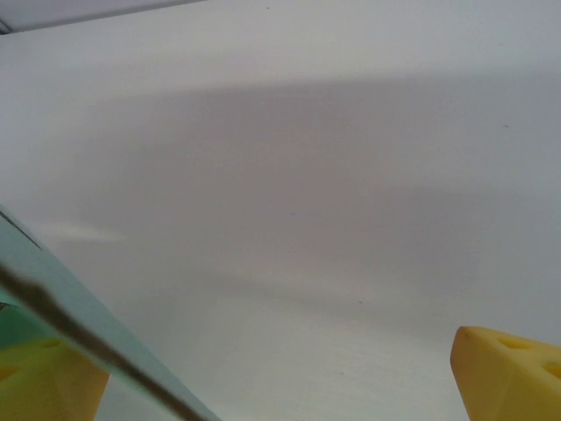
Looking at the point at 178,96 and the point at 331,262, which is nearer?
the point at 331,262

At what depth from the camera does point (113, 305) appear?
26.2cm

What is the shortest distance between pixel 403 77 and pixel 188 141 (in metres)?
0.193

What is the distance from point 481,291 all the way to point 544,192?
0.240 ft

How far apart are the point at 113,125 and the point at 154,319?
22.4 centimetres

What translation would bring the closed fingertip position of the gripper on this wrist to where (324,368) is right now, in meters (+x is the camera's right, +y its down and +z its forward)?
(0.024, 0.056, 0.104)

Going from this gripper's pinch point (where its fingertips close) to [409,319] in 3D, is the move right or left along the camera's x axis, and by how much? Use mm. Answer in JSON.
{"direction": "right", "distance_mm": 72}

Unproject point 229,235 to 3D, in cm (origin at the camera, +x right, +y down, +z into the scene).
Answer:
(-4.0, 1.9, 25.8)

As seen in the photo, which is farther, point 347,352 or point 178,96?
point 178,96

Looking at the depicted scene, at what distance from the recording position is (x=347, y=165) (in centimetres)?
25.3

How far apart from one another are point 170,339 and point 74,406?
0.546 feet

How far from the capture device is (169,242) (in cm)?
27.2

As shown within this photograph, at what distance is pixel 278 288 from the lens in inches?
8.95

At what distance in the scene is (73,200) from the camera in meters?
0.330

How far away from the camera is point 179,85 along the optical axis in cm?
35.9

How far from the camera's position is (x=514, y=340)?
0.083 meters

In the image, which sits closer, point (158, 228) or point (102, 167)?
point (158, 228)

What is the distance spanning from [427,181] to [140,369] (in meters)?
0.229

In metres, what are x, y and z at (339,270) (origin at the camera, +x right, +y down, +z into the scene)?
(0.037, 0.039, 0.220)

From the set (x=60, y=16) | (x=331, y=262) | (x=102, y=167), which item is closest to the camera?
(x=331, y=262)

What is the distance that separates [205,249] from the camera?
25.8cm

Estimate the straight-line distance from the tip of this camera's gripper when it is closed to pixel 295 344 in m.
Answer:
0.124

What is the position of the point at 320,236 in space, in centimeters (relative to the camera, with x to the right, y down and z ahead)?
(2.6, 1.8, 23.5)

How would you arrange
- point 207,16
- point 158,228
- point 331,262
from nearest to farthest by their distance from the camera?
point 331,262 → point 158,228 → point 207,16

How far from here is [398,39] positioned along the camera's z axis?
293mm

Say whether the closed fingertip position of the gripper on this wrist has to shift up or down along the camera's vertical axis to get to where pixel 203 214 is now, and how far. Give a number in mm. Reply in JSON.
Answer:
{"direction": "up", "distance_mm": 32}

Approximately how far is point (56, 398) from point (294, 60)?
0.314 m
